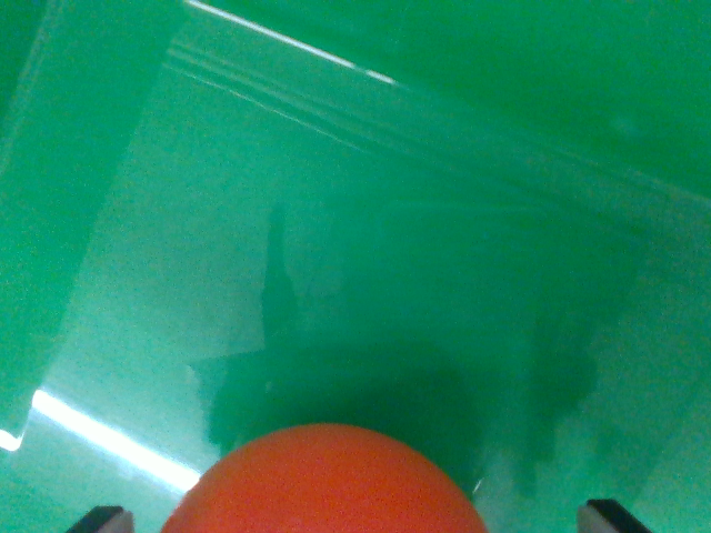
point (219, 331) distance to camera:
0.172 m
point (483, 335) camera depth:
0.169 m
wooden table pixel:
Not in the image
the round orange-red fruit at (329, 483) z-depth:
0.123 m
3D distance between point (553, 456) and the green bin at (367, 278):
0.065 m
